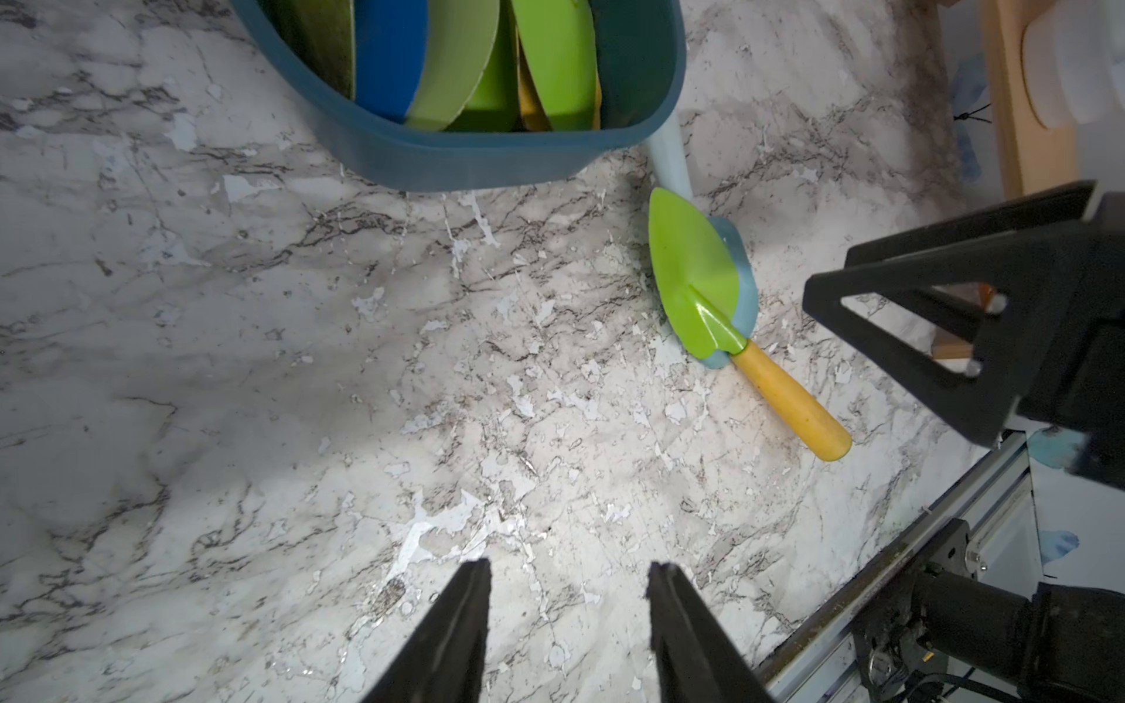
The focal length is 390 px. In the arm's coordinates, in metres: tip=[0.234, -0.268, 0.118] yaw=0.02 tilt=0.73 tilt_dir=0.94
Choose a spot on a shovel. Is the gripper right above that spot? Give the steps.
Shovel: pixel (701, 267)
Going straight down, the gripper lands at: (461, 490)
Offset right in the image ≈ 0.125 m
Offset up in the image ≈ 0.111 m
Image right, in the arm's axes = (cos(yaw), sin(yaw)) = (cos(0.02), sin(0.02)) = (1.000, 0.020)
Image up, in the arm's axes = (-sin(yaw), cos(yaw)) = (-0.020, 1.000)
Move = offset right × image right + offset up × image up = 0.125 × (1.000, 0.020) + 0.111 × (-0.020, 1.000) = (0.123, 0.114) m
New position = tip + move = (0.234, -0.268) + (0.123, 0.114) = (0.357, -0.154) m
Distance to move = √(0.123² + 0.114²) = 0.168 m
Lined up (within 0.02 m)? 0.168 ≥ 0.02, so no
